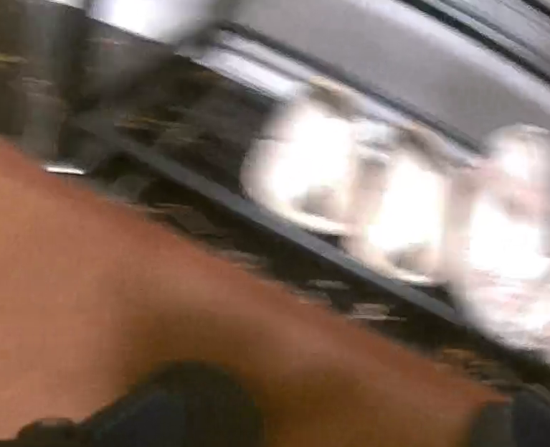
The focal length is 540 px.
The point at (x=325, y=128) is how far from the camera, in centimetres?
45.7 cm

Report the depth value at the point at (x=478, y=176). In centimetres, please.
50.1 cm

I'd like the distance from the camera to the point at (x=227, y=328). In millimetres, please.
399 mm

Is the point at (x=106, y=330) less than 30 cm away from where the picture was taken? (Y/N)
N

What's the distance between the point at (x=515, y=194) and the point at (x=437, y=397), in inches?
8.0 in

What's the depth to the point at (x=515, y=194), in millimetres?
461 mm

